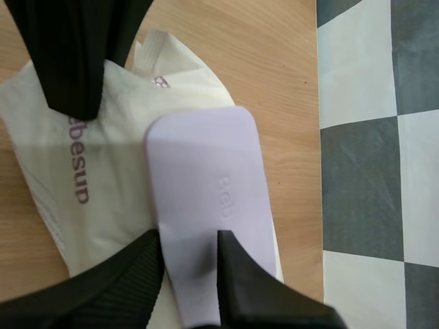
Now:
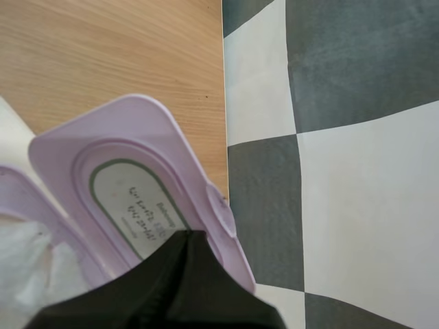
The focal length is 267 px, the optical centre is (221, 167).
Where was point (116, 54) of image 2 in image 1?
[243, 40]
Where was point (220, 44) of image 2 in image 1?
[315, 35]
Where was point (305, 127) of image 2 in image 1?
[408, 109]
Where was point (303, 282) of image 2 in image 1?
[402, 253]
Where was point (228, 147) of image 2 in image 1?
[321, 130]
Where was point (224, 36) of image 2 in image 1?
[317, 28]
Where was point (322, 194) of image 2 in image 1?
[428, 170]
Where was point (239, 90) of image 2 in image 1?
[334, 77]
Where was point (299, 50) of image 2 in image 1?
[406, 37]
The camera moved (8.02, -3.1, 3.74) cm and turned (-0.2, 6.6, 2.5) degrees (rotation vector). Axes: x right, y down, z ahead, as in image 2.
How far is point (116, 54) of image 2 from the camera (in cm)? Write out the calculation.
In image 1: (243, 40)
Lens distortion: small
With the camera's turn undone = (243, 40) rotated by (0.2, -6.6, -2.5) degrees = (207, 39)
Disparity in x = 207 − 116 = 91 px
Pixels from centre = 207 − 221 = -14 px
Depth = (focal length × move right − pixels from centre × move ahead) ÷ disparity = (267 × 8.02 − (-14) × 3.74) ÷ 91 = (2141.34 − (-52.36)) ÷ 91 = 2193.7 ÷ 91 = 24.1 cm
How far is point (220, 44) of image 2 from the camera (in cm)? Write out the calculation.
In image 1: (315, 35)
Lens distortion: small
With the camera's turn undone = (315, 35) rotated by (0.2, -6.6, -2.5) degrees = (276, 35)
Disparity in x = 276 − 220 = 56 px
Pixels from centre = 276 − 221 = 55 px
Depth = (focal length × move right − pixels from centre × move ahead) ÷ disparity = (267 × 8.02 − 55 × 3.74) ÷ 56 = (2141.34 − 205.7) ÷ 56 = 1935.64 ÷ 56 = 34.6 cm
